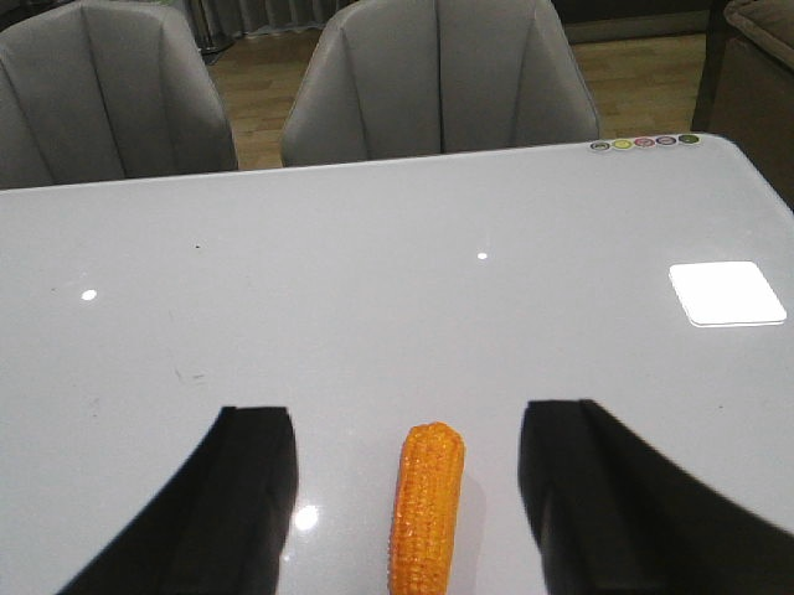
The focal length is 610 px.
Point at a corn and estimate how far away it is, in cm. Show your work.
Position in the image: (431, 461)
Endpoints: (394, 506), (456, 513)
Span in pixels = √((456 - 394)² + (513 - 506)²) = 62 px
Actual span ≈ 4.1 cm
Depth = focal length · actual span / span in pixels = 610 · 4.1 / 62 = 40.3 cm
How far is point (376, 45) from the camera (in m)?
0.96
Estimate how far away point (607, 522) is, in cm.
8.5
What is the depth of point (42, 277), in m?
0.72
